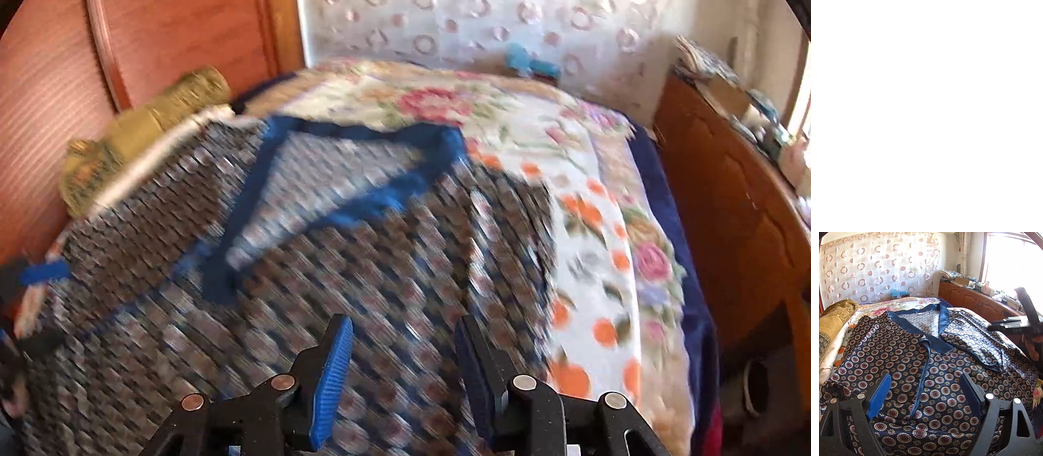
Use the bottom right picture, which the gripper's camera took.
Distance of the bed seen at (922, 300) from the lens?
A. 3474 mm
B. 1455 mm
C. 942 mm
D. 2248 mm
B.
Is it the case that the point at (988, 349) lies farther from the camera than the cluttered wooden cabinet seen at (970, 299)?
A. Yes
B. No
B.
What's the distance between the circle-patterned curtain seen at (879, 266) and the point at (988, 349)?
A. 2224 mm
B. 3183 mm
A.
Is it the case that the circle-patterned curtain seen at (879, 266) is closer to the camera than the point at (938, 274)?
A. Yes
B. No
A.
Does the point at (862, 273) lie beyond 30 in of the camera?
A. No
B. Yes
B.
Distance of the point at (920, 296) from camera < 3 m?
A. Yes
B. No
A.
